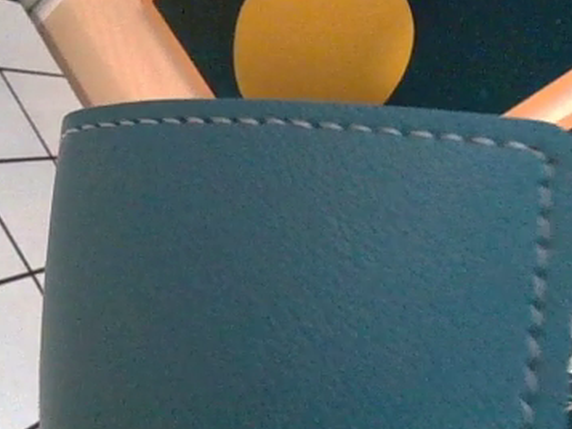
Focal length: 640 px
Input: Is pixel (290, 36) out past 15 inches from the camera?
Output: Yep.
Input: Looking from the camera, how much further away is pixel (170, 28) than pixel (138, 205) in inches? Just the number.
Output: 24.1
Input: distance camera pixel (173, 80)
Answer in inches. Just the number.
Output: 26.9
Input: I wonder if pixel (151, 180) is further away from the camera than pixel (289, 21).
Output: Nope.
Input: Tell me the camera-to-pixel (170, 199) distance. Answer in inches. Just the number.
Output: 2.6
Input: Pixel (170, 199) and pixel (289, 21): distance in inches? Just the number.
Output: 23.7
